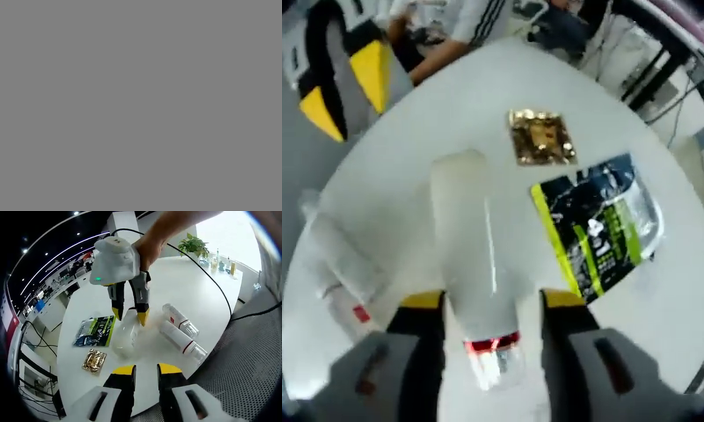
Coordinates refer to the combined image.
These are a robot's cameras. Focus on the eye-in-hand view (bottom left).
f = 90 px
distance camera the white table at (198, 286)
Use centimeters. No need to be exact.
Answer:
About 37 cm.
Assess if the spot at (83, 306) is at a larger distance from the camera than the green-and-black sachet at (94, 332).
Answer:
Yes
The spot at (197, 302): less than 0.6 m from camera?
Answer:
Yes
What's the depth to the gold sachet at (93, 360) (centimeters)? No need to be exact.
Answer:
About 19 cm from the camera.
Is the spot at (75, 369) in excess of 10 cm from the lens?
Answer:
Yes
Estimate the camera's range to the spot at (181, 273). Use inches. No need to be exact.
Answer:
Looks like 20 in.
